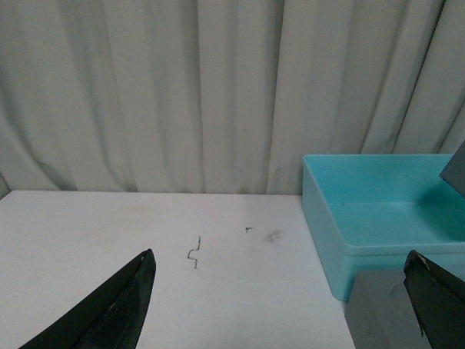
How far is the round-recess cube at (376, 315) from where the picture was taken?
29.1 centimeters

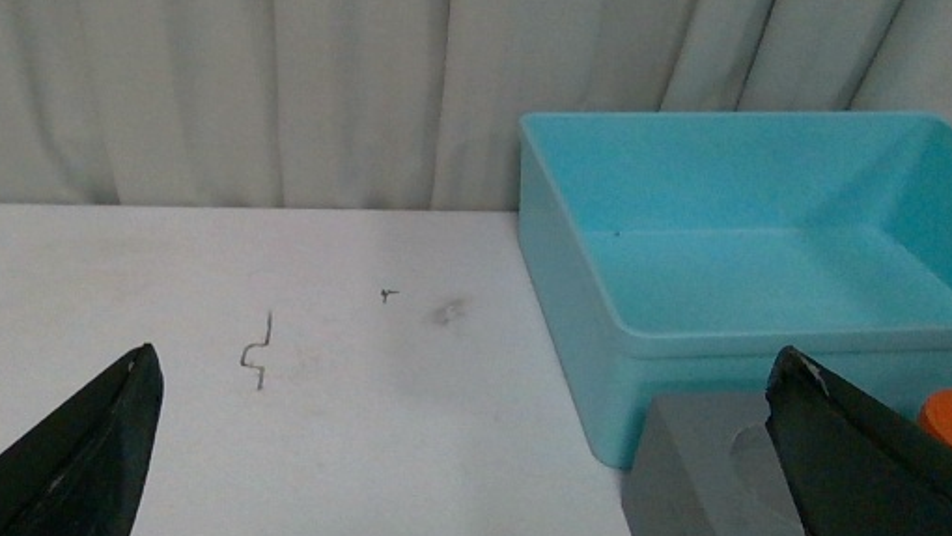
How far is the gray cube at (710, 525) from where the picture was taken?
28.4 centimeters

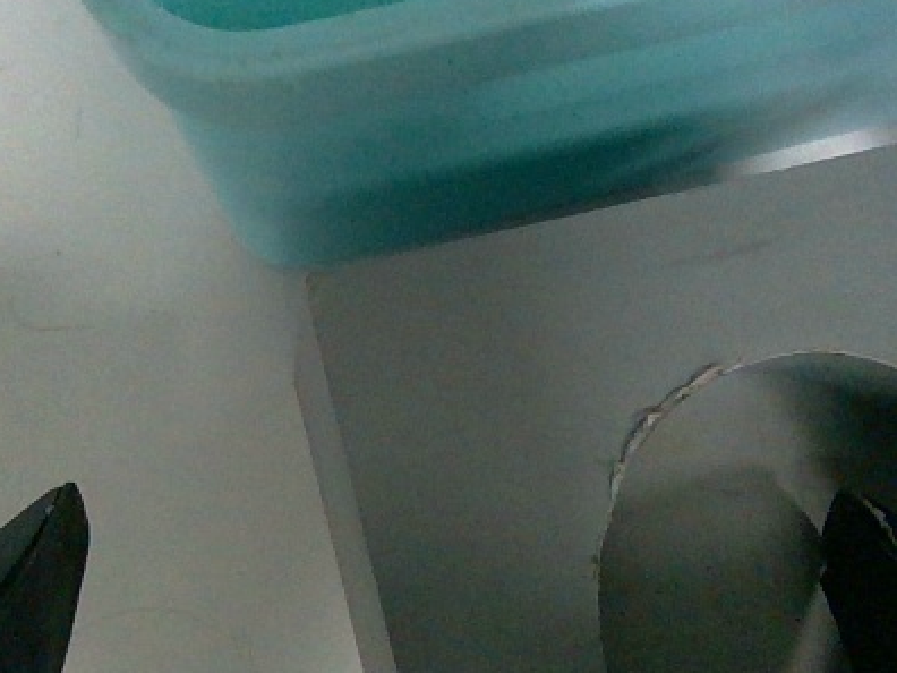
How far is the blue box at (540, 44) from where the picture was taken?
8.3 centimeters

